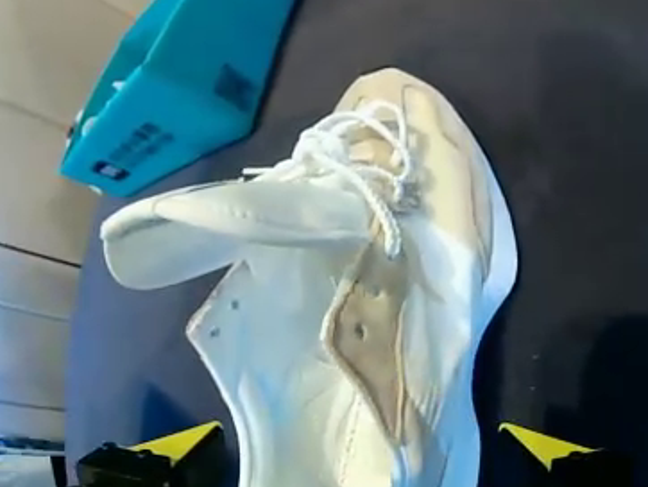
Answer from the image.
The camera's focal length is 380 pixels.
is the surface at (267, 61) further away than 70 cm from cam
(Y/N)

N

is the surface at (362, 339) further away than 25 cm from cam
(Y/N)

N

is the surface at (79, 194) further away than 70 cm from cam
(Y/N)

Y

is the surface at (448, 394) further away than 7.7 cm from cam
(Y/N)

Y

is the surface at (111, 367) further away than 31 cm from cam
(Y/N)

Y

